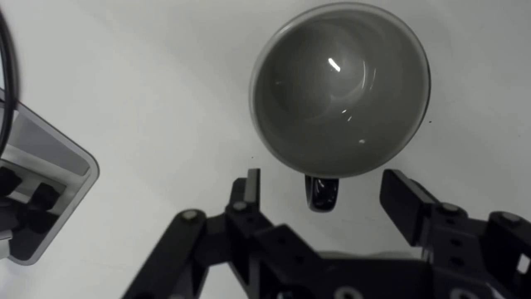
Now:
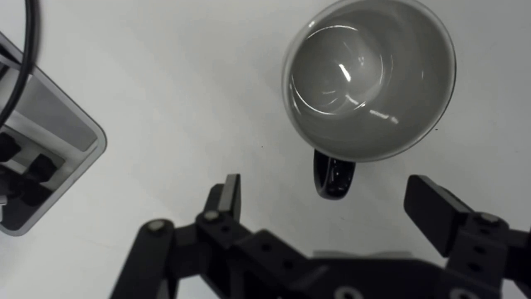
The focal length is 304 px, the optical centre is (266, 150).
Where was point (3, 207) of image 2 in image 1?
[9, 241]
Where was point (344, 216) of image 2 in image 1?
[346, 219]
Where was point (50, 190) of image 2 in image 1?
[56, 215]
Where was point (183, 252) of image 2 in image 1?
on the gripper
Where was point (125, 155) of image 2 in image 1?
[119, 179]
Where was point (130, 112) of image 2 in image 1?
[118, 136]
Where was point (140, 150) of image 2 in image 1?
[133, 172]
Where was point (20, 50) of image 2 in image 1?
[2, 88]
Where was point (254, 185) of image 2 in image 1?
hidden
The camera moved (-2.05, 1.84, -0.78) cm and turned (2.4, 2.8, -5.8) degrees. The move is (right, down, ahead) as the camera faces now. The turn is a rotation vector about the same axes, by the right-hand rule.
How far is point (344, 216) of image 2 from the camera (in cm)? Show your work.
Match in image 1: (346, 219)
Lens distortion: small
Without the rotation = (346, 219) rotated by (-2.4, -2.8, 5.8) degrees = (323, 239)
Parallax in y = 239 − 216 = 23 px
Pixels from centre = 239 − 150 = 89 px
Depth = (focal length × move down − pixels from centre × move ahead) ÷ parallax = (304 × 1.84 − 89 × (-0.78)) ÷ 23 = (559.36 − (-69.42)) ÷ 23 = 628.78 ÷ 23 = 27.3 cm
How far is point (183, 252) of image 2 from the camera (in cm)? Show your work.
Match in image 1: it moves with the camera, so can't triangulate
Depth ≈ 11.1 cm
